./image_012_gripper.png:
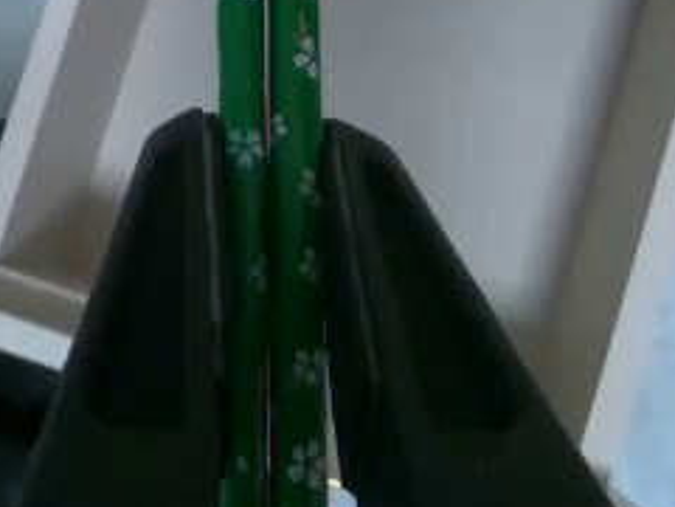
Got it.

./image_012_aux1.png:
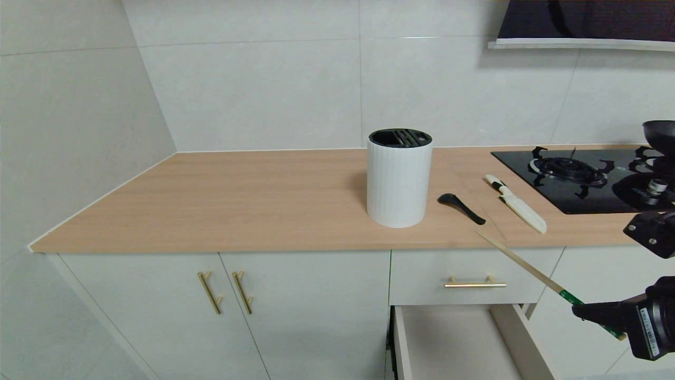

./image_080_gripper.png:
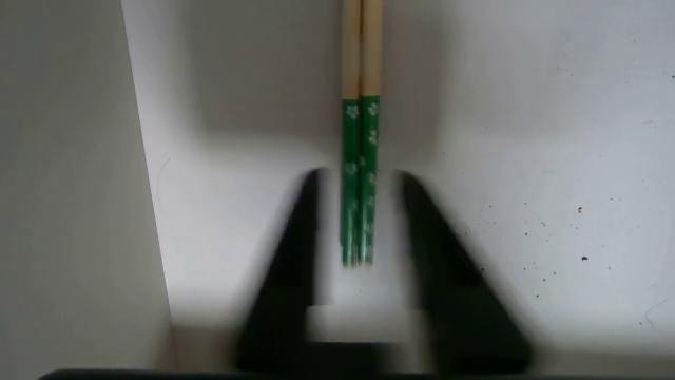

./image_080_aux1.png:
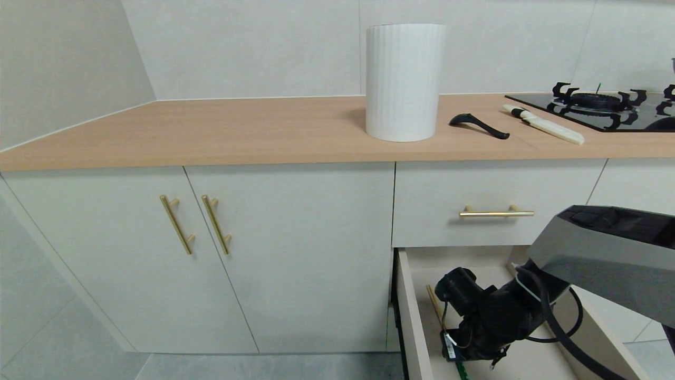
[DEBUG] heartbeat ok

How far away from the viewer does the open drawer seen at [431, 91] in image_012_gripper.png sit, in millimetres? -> about 595 mm
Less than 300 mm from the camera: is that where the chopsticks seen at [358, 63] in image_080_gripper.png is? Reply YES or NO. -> YES
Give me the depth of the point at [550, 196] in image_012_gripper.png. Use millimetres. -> about 599 mm
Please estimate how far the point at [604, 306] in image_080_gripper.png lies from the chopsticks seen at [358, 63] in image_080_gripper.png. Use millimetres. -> about 170 mm
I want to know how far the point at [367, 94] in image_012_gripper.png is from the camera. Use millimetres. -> about 594 mm
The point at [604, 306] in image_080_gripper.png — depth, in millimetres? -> about 171 mm
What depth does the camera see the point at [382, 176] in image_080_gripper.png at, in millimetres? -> about 147 mm
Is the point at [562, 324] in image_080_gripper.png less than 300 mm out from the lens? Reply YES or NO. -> YES
